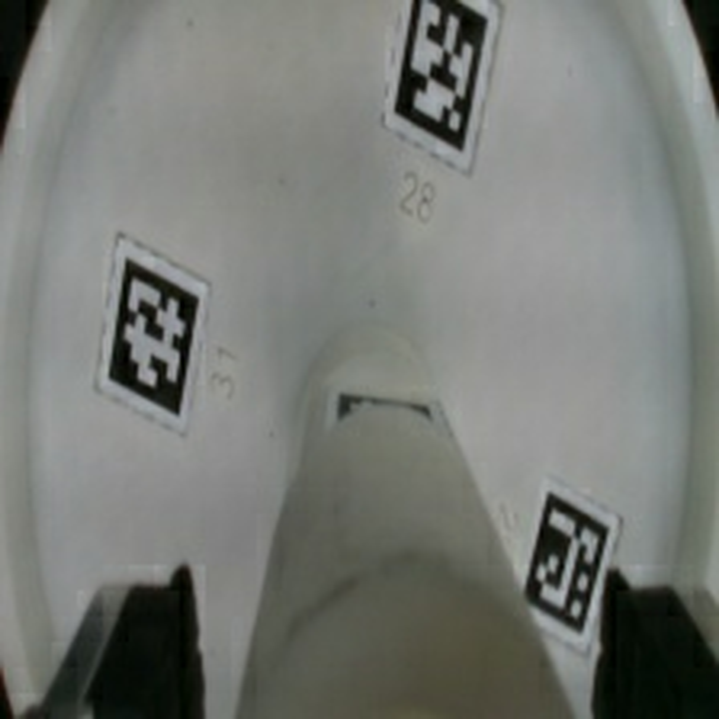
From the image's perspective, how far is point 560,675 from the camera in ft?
0.504

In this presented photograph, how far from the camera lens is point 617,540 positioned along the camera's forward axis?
151 millimetres

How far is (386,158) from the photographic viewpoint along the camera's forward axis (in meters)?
0.137

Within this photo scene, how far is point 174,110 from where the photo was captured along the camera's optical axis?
133mm

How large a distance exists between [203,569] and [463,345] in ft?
0.272

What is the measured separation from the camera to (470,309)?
14.3cm

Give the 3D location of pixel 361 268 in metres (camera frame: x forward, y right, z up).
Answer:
(0.140, -0.001, 0.013)

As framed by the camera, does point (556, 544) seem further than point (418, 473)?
Yes

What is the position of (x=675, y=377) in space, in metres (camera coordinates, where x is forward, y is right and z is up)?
(0.146, 0.089, -0.004)

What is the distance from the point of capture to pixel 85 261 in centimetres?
13.6

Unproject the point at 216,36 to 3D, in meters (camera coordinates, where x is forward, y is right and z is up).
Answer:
(0.131, -0.038, 0.046)

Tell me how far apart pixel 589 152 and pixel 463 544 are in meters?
0.104

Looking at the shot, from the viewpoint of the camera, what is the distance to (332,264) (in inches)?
5.49

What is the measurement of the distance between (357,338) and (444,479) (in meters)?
0.072

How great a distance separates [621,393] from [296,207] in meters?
0.097

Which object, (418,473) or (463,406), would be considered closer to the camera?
(418,473)

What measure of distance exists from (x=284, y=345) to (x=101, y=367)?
50mm

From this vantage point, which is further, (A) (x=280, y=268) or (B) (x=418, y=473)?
(A) (x=280, y=268)

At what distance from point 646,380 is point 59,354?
164 millimetres

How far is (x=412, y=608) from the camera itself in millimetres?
52

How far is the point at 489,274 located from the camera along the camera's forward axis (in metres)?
0.142
